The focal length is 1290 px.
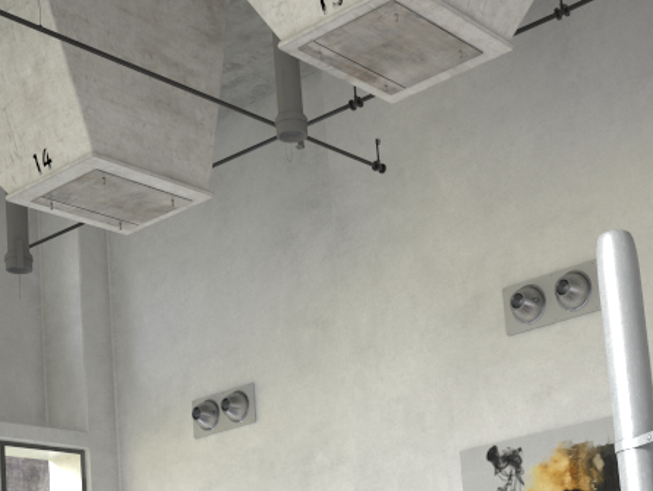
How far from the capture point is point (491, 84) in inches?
500

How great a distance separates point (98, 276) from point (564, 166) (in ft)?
23.2

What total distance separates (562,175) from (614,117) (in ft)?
2.21

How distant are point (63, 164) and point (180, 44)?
5.14ft

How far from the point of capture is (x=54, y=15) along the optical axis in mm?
10338

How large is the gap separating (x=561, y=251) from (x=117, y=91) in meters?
4.06

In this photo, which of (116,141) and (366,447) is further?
(366,447)

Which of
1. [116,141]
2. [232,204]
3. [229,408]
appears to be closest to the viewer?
[116,141]

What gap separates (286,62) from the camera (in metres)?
9.67

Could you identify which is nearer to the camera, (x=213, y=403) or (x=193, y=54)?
(x=193, y=54)

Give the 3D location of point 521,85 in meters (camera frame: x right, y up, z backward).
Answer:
(1.84, 1.47, -12.45)

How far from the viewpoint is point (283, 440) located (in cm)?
1424

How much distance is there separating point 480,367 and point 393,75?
11.7 feet

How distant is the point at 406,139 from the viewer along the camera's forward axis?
13.3 metres

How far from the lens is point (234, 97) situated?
1559 centimetres

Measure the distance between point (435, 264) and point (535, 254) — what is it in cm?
116

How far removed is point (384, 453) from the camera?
12623mm

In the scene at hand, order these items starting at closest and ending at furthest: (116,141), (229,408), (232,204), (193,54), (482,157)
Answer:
(116,141), (193,54), (482,157), (229,408), (232,204)

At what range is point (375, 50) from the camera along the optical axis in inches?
360

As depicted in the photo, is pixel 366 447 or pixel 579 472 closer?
pixel 579 472

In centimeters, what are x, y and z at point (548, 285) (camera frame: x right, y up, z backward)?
(201, -34, -1171)

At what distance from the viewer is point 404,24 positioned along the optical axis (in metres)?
8.83

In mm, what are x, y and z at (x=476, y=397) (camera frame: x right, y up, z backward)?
(1399, -1403, -12002)
